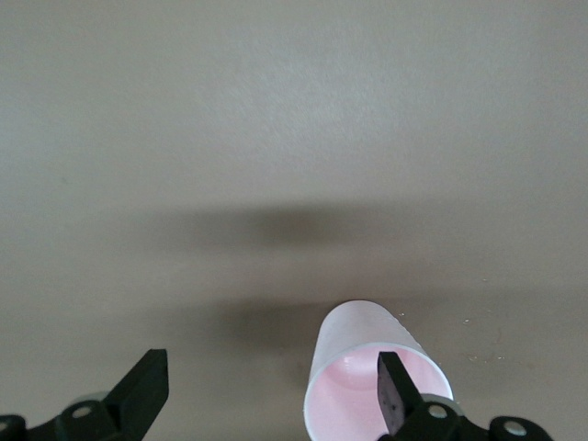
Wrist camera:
Q: How far does the camera sit from the point at (559,369)? In m, please.
A: 0.263
Q: Tell me how far into the scene the point at (437,404) sits, measured from the camera. In m, please.
A: 0.106
Q: Quick one: depth of the point at (365,177)? In m, please.
A: 0.240
